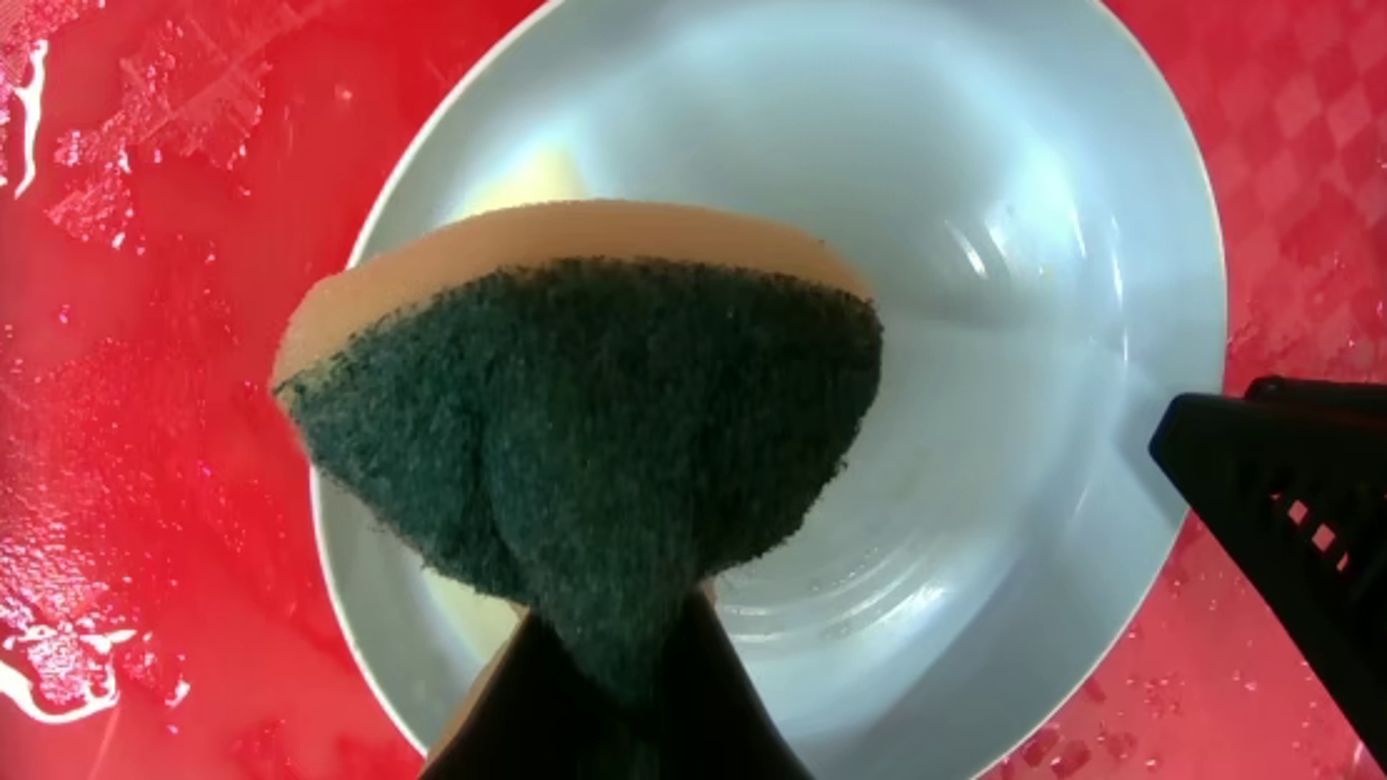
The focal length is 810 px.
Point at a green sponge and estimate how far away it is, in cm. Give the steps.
Location: (583, 421)
Edges: (472, 283), (777, 541)
Size in the image = sqrt((777 - 472)^2 + (541 - 283)^2) = 399 px
True size: about 3.9 cm
Distance from the camera = focal length * true size / size in the image = 810 * 3.9 / 399 = 7.9 cm
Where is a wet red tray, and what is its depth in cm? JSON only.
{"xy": [211, 33], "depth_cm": 12.7}
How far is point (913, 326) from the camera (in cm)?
17.1
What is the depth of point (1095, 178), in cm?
16.6
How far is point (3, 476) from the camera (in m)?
0.13
